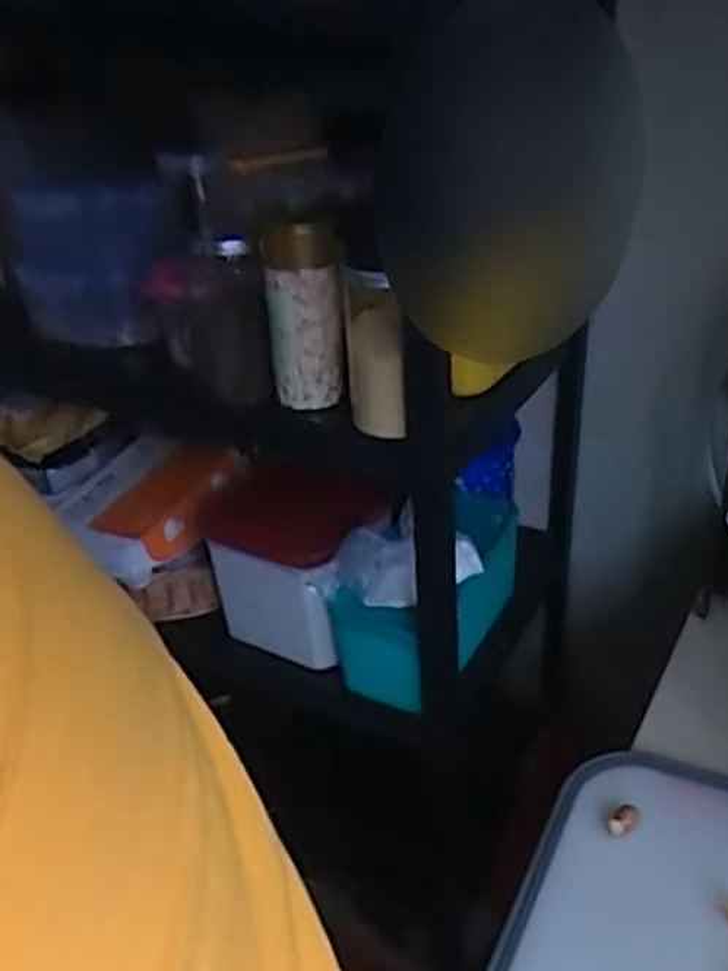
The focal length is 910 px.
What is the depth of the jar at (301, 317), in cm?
83.5
